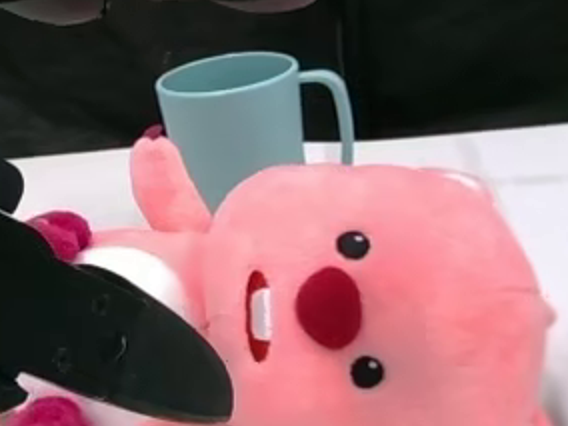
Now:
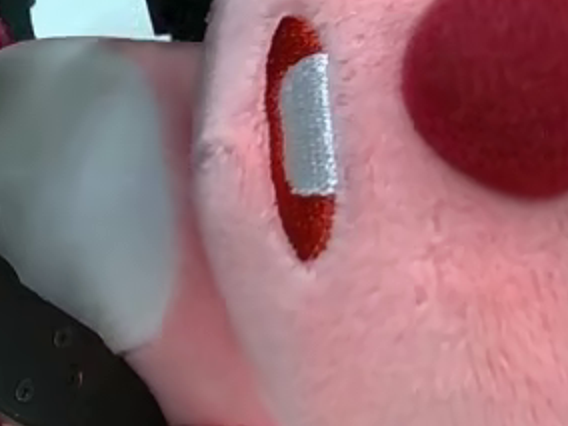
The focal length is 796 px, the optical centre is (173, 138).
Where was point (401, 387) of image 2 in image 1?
out of view
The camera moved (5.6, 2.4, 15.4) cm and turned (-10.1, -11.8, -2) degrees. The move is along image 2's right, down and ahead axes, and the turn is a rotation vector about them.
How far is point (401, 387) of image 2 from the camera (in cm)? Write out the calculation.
Same point in image 1: out of view, so can't triangulate
Depth by eye ≈ 7.3 cm
